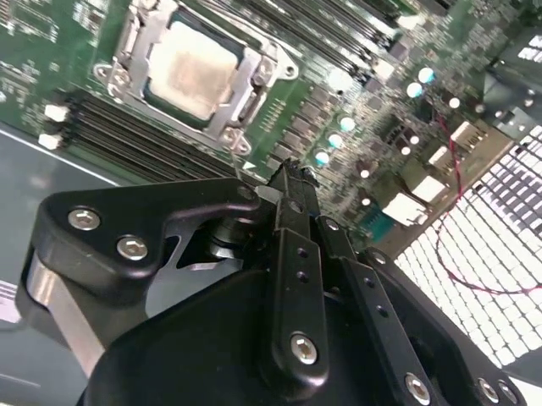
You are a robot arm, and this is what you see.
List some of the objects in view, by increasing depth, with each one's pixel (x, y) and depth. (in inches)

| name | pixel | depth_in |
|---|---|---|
| metal wire mesh | [491, 238] | 6.4 |
| green circuit board | [47, 46] | 7.4 |

